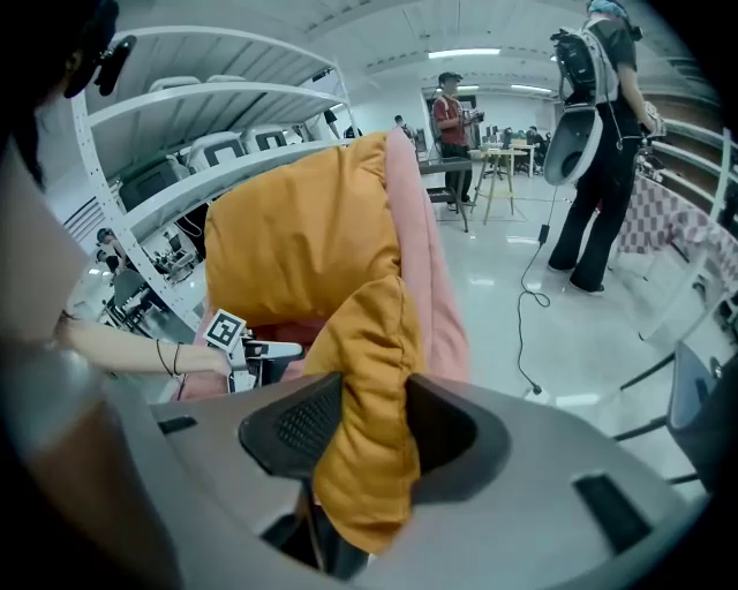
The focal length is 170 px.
(1) Need depth of the fabric at 369,382 from the camera. In centimeters, please. Tell me briefly.
Solution: Roughly 10.1 centimetres from the viewpoint.
(2) Say how far point 529,292 is from the fabric at 369,382. In centimeters, please. Tell me briefly.
Solution: About 140.6 centimetres.
(3) Measure how far point 300,297 and point 465,232 are from each other. In centimeters, please. Tell me briefly.
Solution: About 174.5 centimetres apart.
